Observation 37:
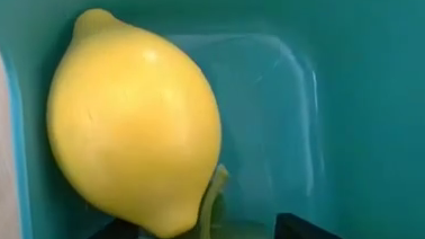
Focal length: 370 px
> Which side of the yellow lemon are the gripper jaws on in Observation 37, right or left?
right
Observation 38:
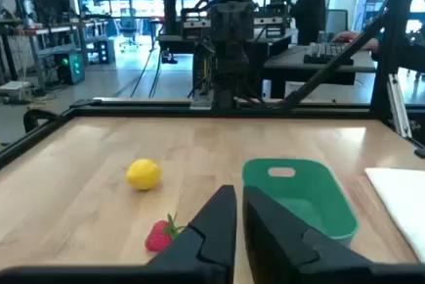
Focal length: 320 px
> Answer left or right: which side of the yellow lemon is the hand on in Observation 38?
right
